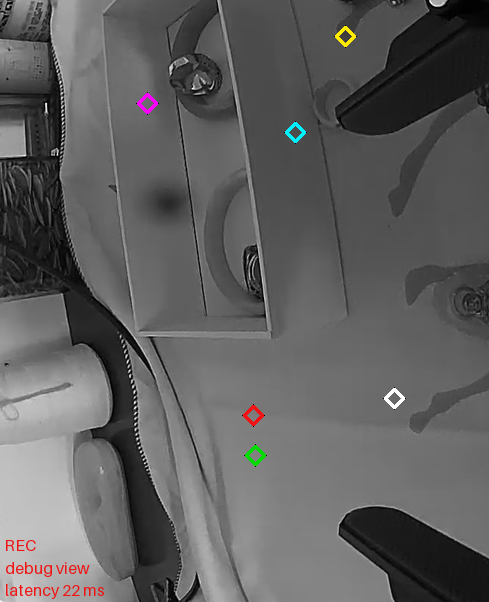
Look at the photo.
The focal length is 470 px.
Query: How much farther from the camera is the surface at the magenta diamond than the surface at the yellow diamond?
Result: Approximately 68 mm
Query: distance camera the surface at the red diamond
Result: Approximately 241 mm
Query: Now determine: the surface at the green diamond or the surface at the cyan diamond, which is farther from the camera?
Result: The surface at the green diamond
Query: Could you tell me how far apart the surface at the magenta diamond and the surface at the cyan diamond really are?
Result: Approximately 105 mm
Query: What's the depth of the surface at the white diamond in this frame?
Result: Approximately 180 mm
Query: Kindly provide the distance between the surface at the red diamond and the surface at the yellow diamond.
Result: Approximately 189 mm
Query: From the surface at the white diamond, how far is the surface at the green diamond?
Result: Approximately 96 mm
